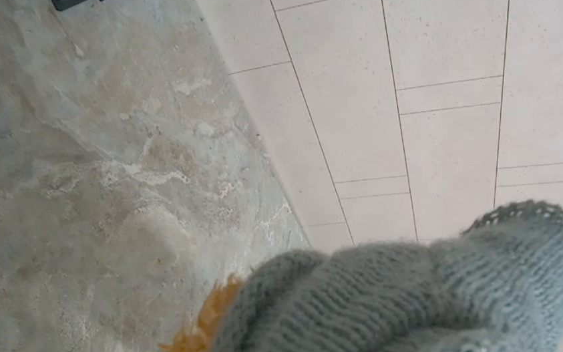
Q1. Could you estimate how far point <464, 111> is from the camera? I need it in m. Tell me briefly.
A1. Point <464, 111> is at a depth of 0.600 m.

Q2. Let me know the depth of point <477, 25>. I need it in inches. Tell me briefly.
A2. From the viewpoint of this photo, point <477, 25> is 20.6 in away.

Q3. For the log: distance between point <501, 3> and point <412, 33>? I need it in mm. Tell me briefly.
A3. The estimated distance from point <412, 33> to point <501, 3> is 98 mm.

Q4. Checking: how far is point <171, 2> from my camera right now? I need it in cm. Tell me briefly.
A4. Along the camera's viewing axis, point <171, 2> is 49.7 cm out.

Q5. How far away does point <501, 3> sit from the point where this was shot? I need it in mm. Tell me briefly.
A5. Point <501, 3> has a depth from the camera of 501 mm.

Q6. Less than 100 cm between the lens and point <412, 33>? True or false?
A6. True.

